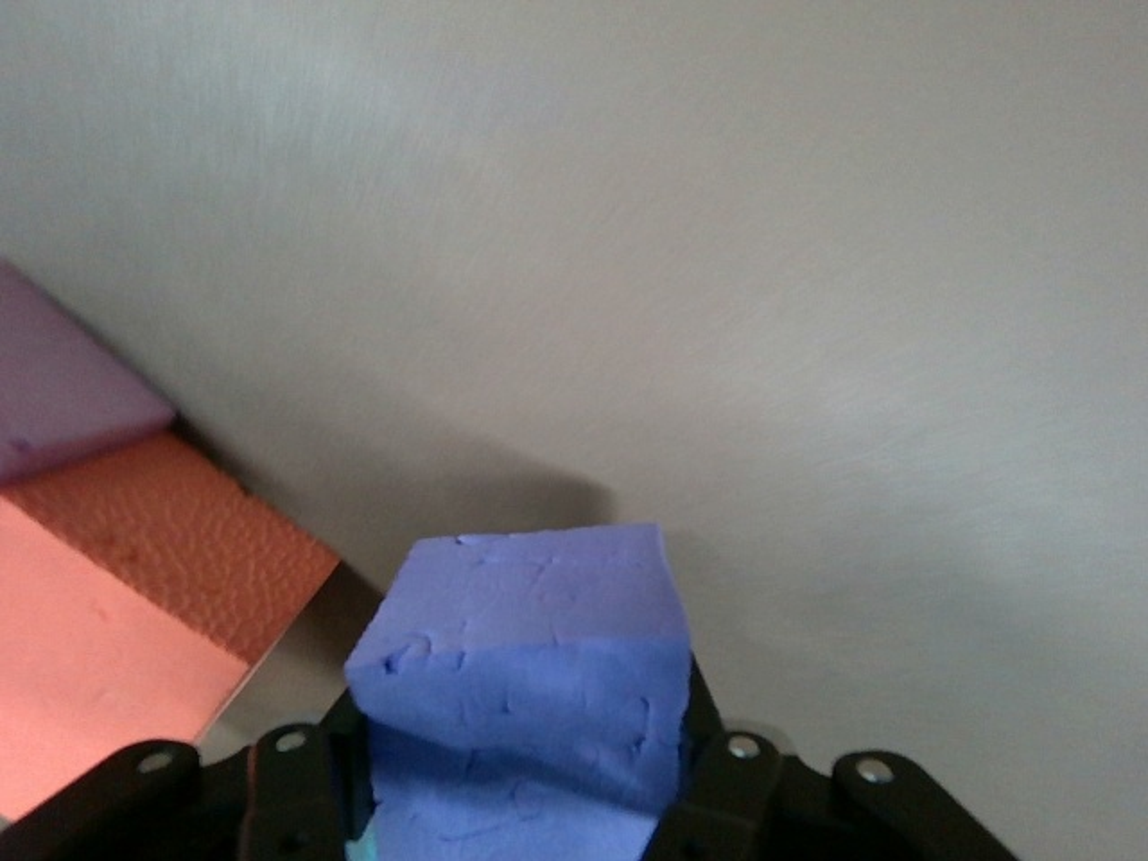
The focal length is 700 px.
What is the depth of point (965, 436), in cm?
19.5
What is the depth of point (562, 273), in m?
0.185
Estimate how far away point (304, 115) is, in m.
0.177
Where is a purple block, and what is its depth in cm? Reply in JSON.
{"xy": [535, 646], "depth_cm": 11.9}
